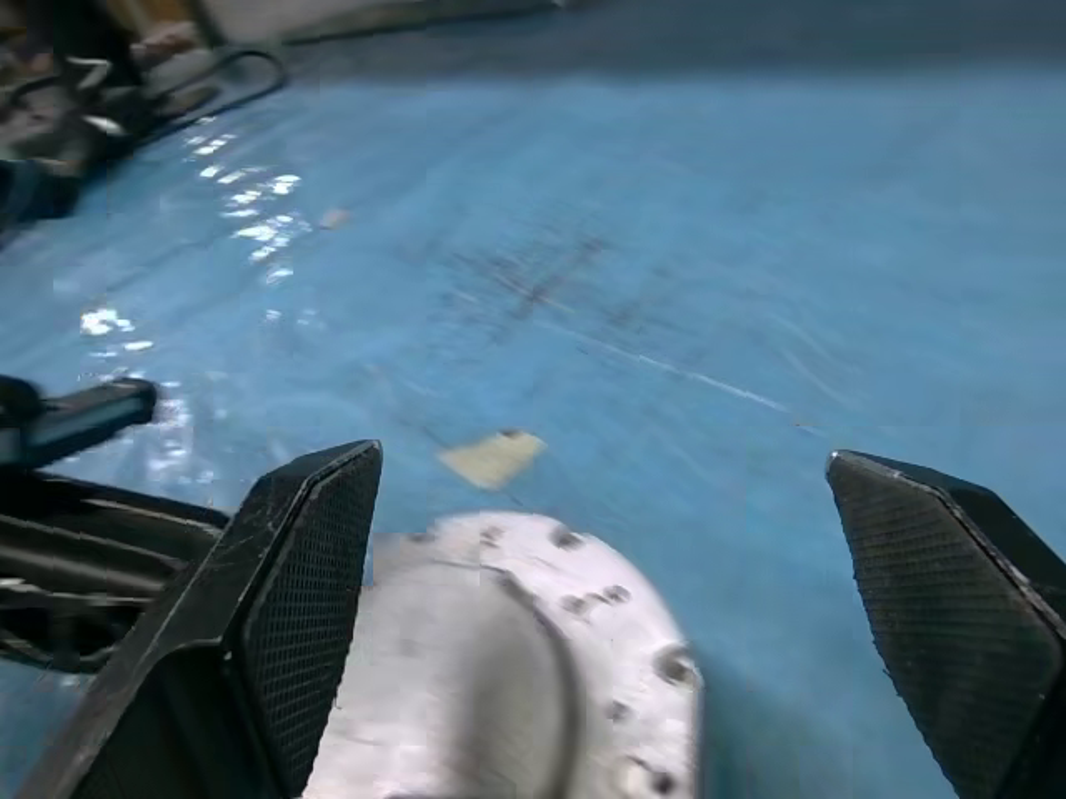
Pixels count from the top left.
### Guess how far the lidded housing at pixel (517,665) is from the lens.
approximately 11.8 cm

### The small pale scrap at pixel (493,458) — how long is it?
approximately 3.0 cm

### Can you measure the lidded housing at pixel (517,665) to the small pale scrap at pixel (493,458)?
approximately 9.5 cm

### How far off is the small pale scrap at pixel (493,458) from whoever took this picture?
approximately 20.8 cm

